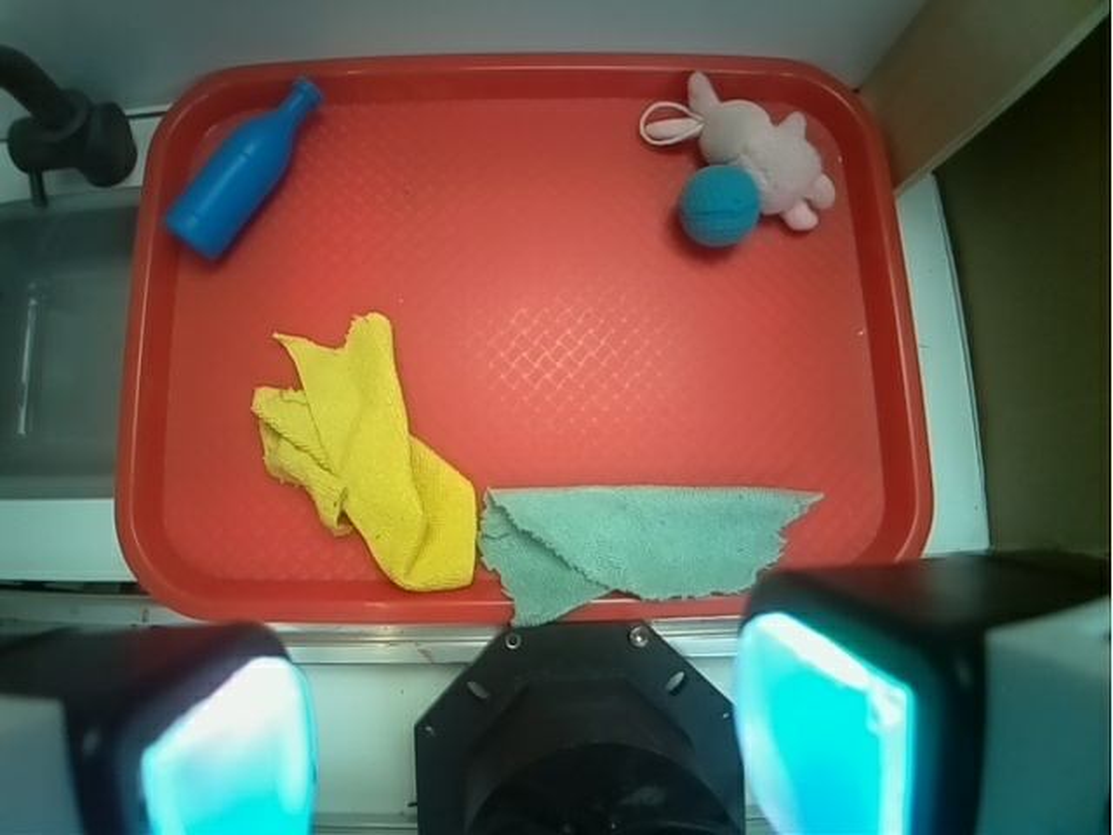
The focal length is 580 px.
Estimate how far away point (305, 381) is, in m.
0.292
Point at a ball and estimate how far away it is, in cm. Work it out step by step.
Position in the image: (717, 206)
Edges: (679, 207), (760, 207)
Size in pixels = 760 - 679 = 81 px
Physical size: about 4.0 cm
Depth = focal length * physical size / size in pixels = 580 * 4.0 / 81 = 28.6 cm
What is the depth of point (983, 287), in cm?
29.7
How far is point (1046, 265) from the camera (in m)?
0.256
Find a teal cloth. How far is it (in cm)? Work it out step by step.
Position in the image: (644, 540)
Edges: (482, 558), (781, 550)
Size in pixels = sqrt((781 - 482)^2 + (558 - 550)^2) = 299 px
Physical size: about 15.1 cm
Depth = focal length * physical size / size in pixels = 580 * 15.1 / 299 = 29.3 cm
